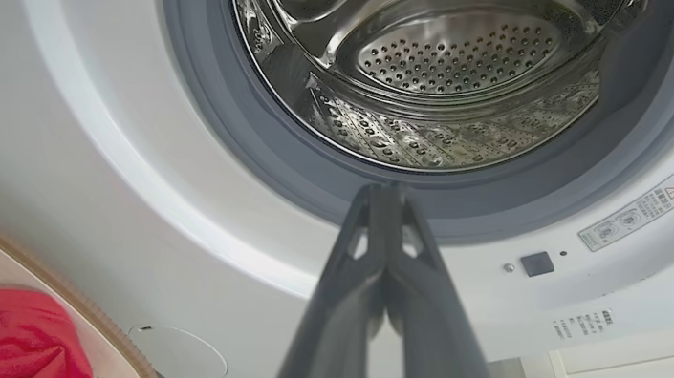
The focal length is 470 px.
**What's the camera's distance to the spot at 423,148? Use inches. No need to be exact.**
The spot at 423,148 has a depth from the camera of 26 inches.

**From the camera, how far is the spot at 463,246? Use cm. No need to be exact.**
The range from the camera to the spot at 463,246 is 38 centimeters.

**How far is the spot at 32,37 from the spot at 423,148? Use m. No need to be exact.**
The segment joining the spot at 32,37 and the spot at 423,148 has a length of 0.47 meters.

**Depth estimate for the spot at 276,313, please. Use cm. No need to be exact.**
The range from the camera to the spot at 276,313 is 46 centimeters.

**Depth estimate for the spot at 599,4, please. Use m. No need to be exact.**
In camera coordinates, the spot at 599,4 has a depth of 0.58 meters.

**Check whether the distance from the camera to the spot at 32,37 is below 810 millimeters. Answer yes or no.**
Yes.

